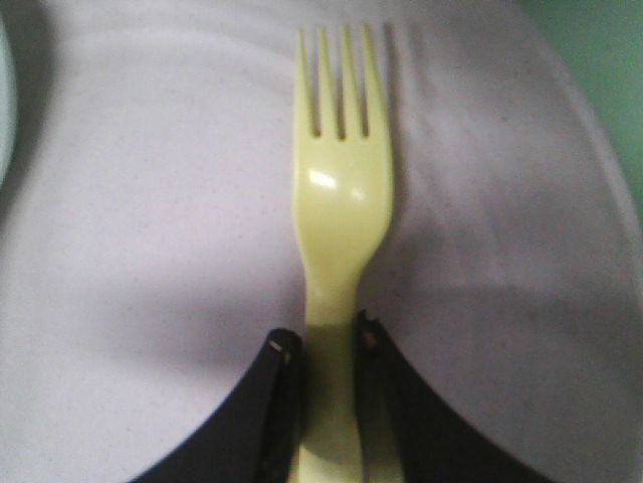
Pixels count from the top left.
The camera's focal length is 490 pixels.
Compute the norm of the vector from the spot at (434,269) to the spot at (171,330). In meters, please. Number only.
0.071

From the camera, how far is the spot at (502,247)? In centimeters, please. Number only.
12.3

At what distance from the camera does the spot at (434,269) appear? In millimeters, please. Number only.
126

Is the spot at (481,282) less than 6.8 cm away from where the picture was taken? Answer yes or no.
no

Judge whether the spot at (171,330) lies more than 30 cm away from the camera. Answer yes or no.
no

